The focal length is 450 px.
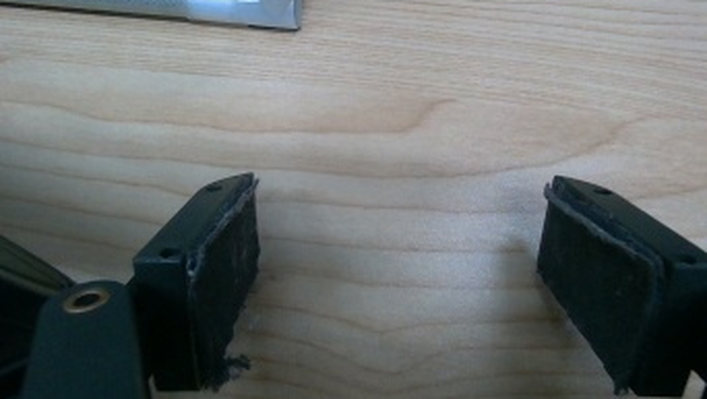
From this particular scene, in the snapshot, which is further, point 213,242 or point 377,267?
point 377,267

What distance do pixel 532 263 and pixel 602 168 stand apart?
3.6 centimetres

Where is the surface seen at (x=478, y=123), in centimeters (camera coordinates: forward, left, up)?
(12.8, -3.6, 2.2)

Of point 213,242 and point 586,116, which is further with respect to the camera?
point 586,116

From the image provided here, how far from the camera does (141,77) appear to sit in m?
0.136

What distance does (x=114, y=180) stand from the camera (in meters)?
0.120

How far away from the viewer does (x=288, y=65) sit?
138mm

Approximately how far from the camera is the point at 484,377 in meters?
0.098

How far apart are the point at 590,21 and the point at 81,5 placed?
16.8 centimetres

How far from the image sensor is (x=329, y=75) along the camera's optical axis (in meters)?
0.136

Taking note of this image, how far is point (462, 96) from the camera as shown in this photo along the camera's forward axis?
0.133 m

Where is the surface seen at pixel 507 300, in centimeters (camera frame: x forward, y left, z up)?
(10.6, -3.6, -2.4)

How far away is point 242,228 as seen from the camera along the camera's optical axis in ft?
0.279

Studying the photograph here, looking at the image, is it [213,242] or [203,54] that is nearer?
[213,242]

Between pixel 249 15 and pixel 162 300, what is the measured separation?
0.104 meters

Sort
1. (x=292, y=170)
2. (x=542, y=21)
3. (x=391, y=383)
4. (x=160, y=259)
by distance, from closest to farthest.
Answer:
(x=160, y=259) < (x=391, y=383) < (x=292, y=170) < (x=542, y=21)

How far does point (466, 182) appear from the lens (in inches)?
4.71

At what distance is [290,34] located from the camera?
0.472 feet

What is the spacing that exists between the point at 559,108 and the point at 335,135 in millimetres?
66

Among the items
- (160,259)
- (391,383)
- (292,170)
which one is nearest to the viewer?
(160,259)

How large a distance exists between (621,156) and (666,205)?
17 mm

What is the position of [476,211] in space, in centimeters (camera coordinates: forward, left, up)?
(11.6, -3.2, -0.3)

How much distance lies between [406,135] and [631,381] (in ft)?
0.260
